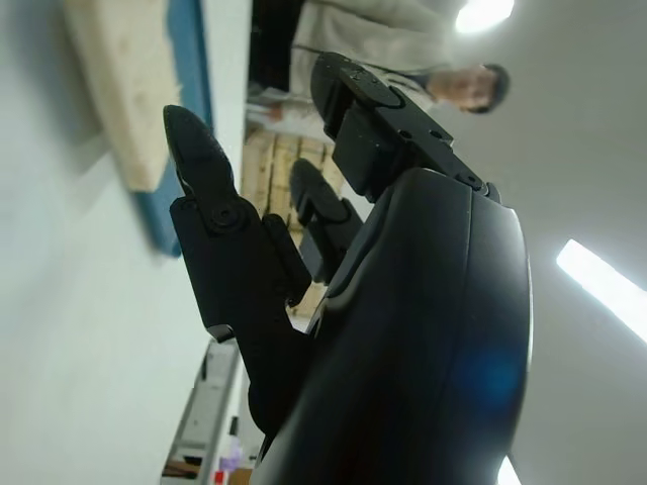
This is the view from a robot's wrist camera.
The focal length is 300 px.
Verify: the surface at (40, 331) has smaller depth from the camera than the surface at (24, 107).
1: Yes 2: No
2: No
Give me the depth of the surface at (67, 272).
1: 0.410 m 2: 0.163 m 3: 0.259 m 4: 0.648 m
2: 0.163 m
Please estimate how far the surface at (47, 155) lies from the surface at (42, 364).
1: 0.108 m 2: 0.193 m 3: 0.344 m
1: 0.108 m
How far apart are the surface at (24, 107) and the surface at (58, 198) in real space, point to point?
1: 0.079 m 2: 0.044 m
2: 0.044 m
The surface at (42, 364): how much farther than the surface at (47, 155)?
0.021 m
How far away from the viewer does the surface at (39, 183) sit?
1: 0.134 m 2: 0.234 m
1: 0.134 m
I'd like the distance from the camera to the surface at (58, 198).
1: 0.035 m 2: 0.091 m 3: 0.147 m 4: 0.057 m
3: 0.147 m
